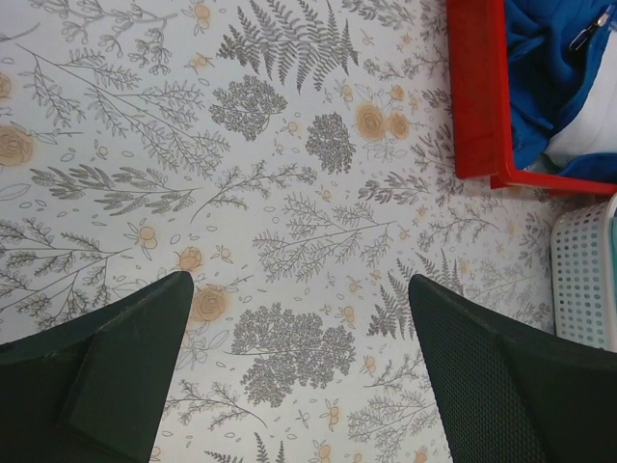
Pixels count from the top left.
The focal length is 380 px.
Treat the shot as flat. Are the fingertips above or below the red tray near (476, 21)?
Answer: below
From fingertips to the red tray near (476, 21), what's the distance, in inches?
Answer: 17.1
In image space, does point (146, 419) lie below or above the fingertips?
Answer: below
